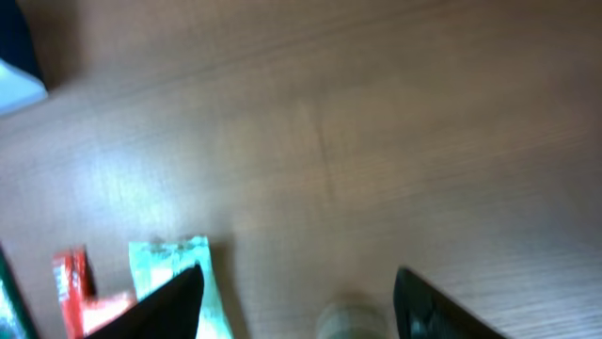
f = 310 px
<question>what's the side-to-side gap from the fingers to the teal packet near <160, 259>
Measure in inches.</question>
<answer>left: 4.6</answer>
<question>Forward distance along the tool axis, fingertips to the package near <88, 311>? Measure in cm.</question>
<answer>11.9</answer>
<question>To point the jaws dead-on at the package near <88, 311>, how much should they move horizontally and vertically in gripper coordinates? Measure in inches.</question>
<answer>left: 7.4, down: 6.1</answer>
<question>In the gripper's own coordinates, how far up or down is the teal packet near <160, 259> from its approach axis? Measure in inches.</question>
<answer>down: 4.1</answer>
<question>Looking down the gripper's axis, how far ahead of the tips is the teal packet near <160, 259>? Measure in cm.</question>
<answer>12.9</answer>
